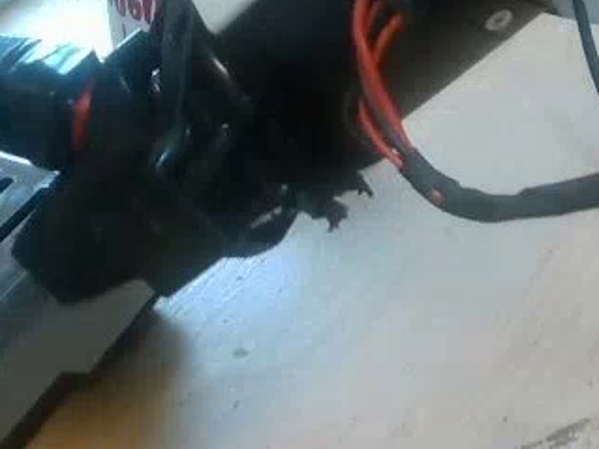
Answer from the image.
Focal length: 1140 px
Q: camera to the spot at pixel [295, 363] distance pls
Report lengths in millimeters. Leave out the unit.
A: 424
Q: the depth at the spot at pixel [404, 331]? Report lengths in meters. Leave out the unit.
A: 0.438
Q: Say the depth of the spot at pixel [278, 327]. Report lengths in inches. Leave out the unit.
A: 17.3
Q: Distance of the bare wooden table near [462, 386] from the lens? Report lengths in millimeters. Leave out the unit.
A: 415
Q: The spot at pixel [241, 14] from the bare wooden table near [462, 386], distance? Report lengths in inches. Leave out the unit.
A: 8.4
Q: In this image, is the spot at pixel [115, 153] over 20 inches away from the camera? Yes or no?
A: no
